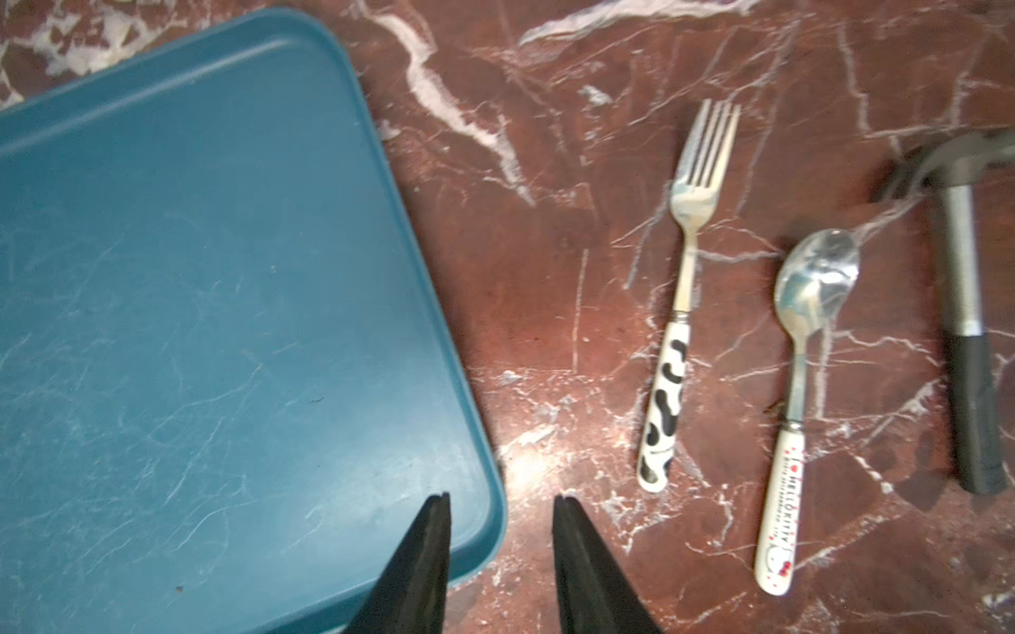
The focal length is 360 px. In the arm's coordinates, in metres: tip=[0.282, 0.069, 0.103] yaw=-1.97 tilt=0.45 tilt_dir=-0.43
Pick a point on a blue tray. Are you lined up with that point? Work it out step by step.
Blue tray: pixel (238, 410)
Where the gripper would land: (498, 412)
Gap right in the image ≈ -0.130 m
Gap up in the image ≈ 0.003 m
Image right, in the arm's axes = (cos(yaw), sin(yaw)) = (cos(-1.97), sin(-1.97)) = (-0.389, -0.921)
Image up, in the arm's axes = (-sin(yaw), cos(yaw)) = (0.921, -0.389)
Move = gap right * image right + gap up * image up = -0.130 * (-0.389, -0.921) + 0.003 * (0.921, -0.389) = (0.053, 0.119) m
Goal = tip + move = (0.282, 0.069) + (0.053, 0.119) = (0.335, 0.188) m
Distance to move = sqrt(0.053^2 + 0.119^2) = 0.130 m
Lined up (within 0.02 m)? 0.130 >= 0.02, so no
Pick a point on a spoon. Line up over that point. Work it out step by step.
Spoon: pixel (815, 280)
Where the gripper would land: (498, 412)
Gap right in the image ≈ 0.152 m
Gap up in the image ≈ 0.065 m
Image right, in the arm's axes = (cos(yaw), sin(yaw)) = (cos(-1.97), sin(-1.97)) = (-0.389, -0.921)
Image up, in the arm's axes = (-sin(yaw), cos(yaw)) = (0.921, -0.389)
Move = gap right * image right + gap up * image up = 0.152 * (-0.389, -0.921) + 0.065 * (0.921, -0.389) = (0.001, -0.165) m
Goal = tip + move = (0.282, 0.069) + (0.001, -0.165) = (0.283, -0.096) m
Distance to move = sqrt(0.001^2 + (-0.165)^2) = 0.165 m
Already lined up (within 0.02 m)? 0.165 >= 0.02, so no
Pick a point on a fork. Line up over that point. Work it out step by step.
Fork: pixel (703, 164)
Where the gripper would land: (498, 412)
Gap right in the image ≈ 0.101 m
Gap up in the image ≈ 0.120 m
Image right, in the arm's axes = (cos(yaw), sin(yaw)) = (cos(-1.97), sin(-1.97)) = (-0.389, -0.921)
Image up, in the arm's axes = (-sin(yaw), cos(yaw)) = (0.921, -0.389)
Move = gap right * image right + gap up * image up = 0.101 * (-0.389, -0.921) + 0.120 * (0.921, -0.389) = (0.071, -0.140) m
Goal = tip + move = (0.282, 0.069) + (0.071, -0.140) = (0.353, -0.071) m
Distance to move = sqrt(0.071^2 + (-0.140)^2) = 0.157 m
Already lined up (within 0.02 m)? 0.157 >= 0.02, so no
